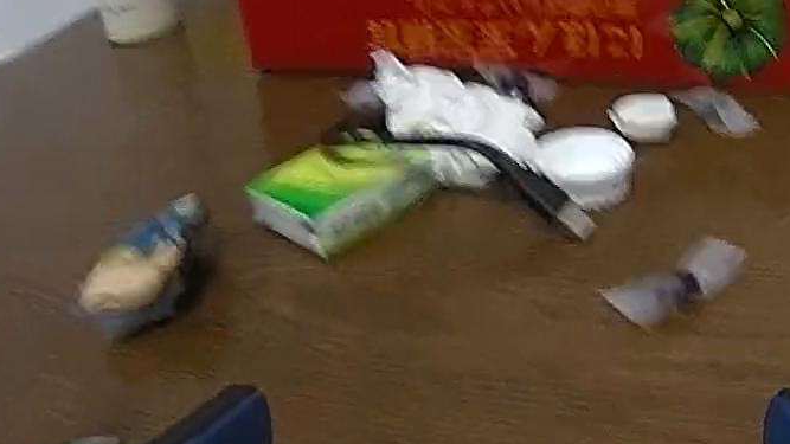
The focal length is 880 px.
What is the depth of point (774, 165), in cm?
38.0
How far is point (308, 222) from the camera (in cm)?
33.8
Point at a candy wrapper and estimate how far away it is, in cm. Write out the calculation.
Location: (679, 280)
Edge pixels: (617, 314), (743, 251)
Size in the image = sqrt((743 - 617)^2 + (314 - 251)^2) = 141 px
Real size ≈ 5.1 cm
Distance from the camera = focal length * real size / size in the image = 880 * 5.1 / 141 = 31.8 cm
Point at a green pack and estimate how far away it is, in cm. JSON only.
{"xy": [341, 197], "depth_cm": 34.6}
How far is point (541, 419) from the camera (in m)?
0.259
